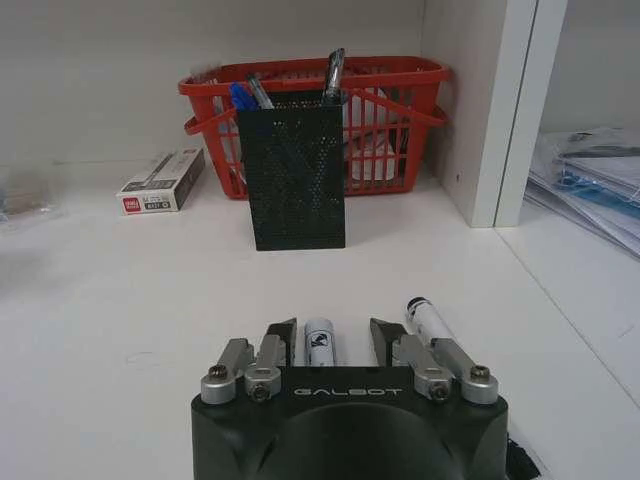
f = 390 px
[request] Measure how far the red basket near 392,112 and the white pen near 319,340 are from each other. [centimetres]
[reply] 22.7 centimeters
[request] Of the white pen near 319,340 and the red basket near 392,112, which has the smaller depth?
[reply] The white pen
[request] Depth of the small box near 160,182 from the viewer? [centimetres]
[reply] 39.9 centimeters
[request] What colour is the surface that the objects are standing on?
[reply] The surface is white.
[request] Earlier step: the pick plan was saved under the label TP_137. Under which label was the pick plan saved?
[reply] The pick plan was saved under the label TP_137.
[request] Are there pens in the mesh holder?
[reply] Yes, there are pens sticking out of the mesh holder.
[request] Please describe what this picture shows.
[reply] A robot gripper faces a white surface holding a black mesh pen holder, a red plastic basket, a small carton and white markers, with papers in plastic off to the right.
